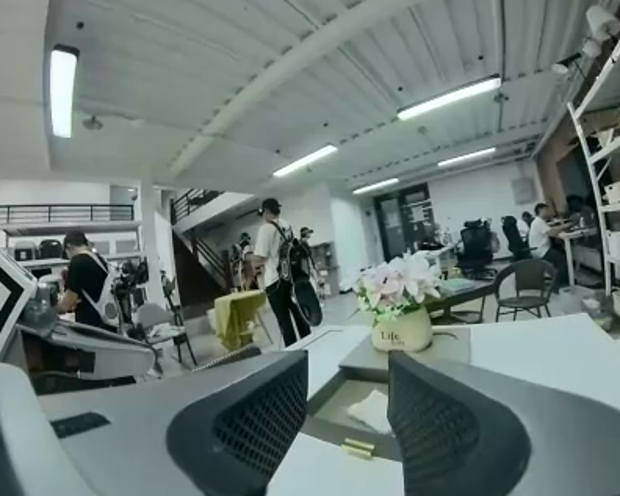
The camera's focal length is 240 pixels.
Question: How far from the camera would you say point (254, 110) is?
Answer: ~2629 millimetres

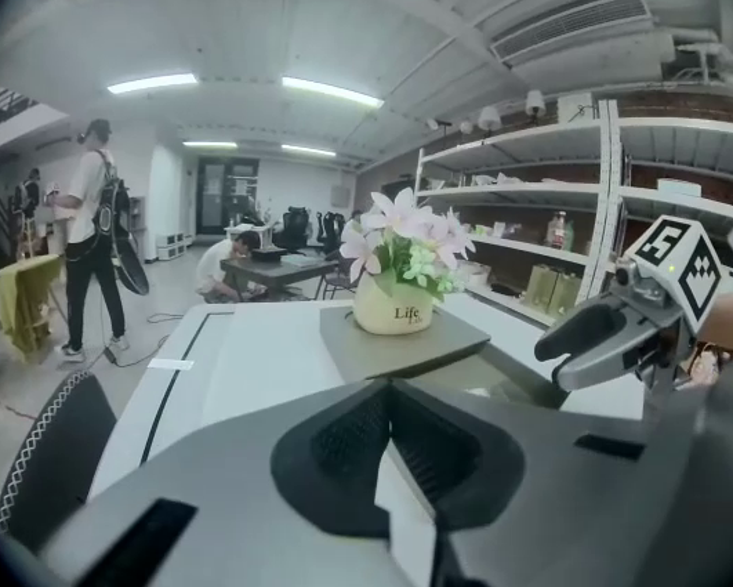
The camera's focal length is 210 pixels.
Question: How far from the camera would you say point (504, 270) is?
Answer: ~1938 millimetres

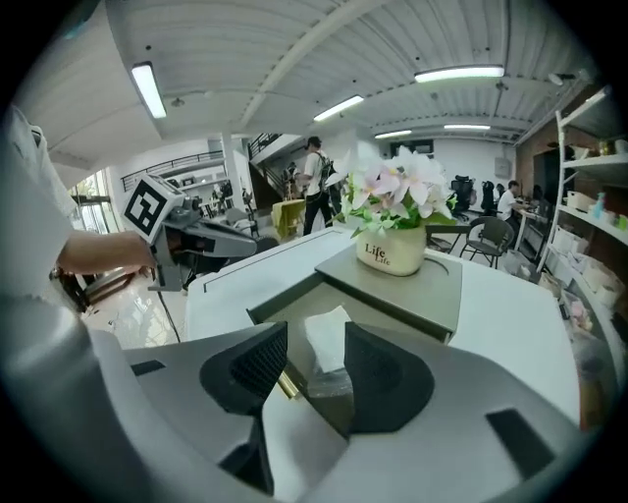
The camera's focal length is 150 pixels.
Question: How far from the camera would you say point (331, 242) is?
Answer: ~517 millimetres

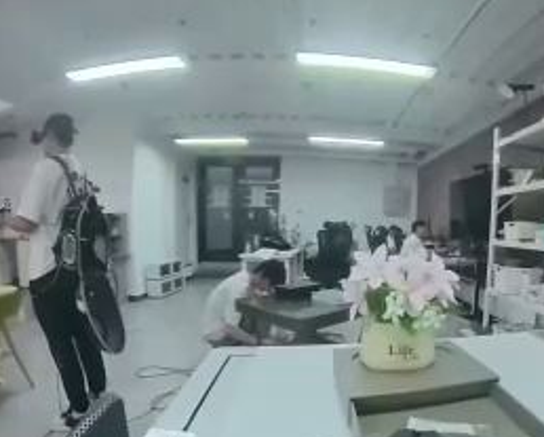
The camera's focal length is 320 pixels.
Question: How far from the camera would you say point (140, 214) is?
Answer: ~5203 millimetres

